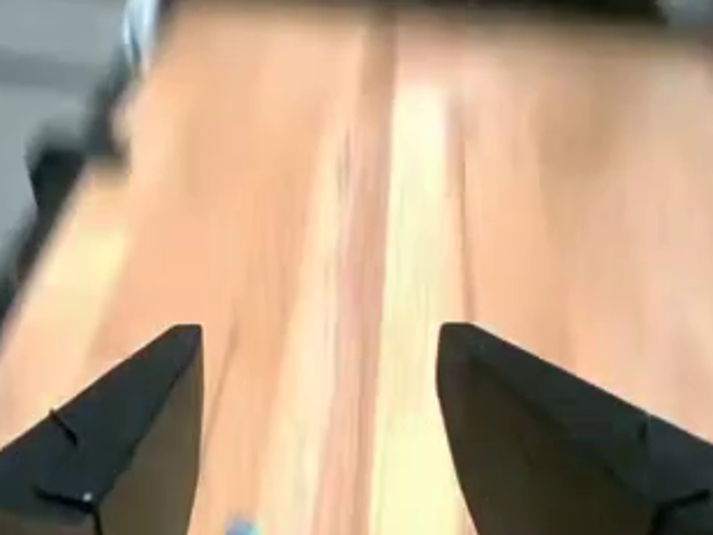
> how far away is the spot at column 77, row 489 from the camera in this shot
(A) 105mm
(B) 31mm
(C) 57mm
C
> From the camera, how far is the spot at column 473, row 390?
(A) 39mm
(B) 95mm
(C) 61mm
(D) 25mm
B
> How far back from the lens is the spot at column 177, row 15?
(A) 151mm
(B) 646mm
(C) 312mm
B
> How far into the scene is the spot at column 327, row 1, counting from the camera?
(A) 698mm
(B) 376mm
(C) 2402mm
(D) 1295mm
A
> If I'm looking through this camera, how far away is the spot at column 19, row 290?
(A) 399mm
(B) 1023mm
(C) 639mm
A
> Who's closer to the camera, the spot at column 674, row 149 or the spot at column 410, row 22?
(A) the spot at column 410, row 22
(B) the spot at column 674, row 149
B
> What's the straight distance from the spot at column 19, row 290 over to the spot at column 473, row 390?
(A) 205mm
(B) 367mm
B
